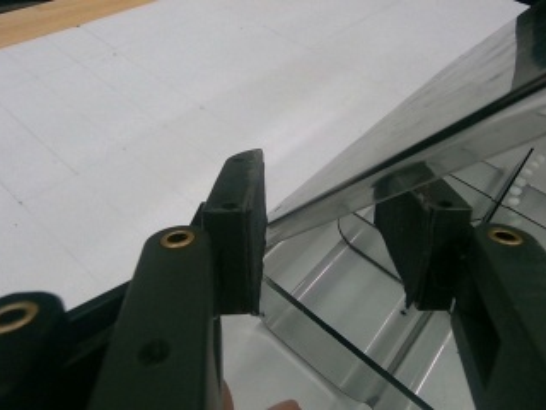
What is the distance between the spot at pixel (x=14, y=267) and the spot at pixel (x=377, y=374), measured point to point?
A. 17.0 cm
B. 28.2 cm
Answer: A.
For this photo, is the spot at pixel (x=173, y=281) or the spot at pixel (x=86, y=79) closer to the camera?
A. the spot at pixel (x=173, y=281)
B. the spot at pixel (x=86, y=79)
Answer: A.
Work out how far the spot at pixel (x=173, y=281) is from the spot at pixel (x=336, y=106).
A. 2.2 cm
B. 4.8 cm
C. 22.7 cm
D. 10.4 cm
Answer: C.
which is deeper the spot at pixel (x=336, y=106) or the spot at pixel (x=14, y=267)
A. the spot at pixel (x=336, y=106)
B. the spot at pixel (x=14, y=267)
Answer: A.
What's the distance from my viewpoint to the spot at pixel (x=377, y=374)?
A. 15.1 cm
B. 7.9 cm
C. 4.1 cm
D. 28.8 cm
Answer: A.
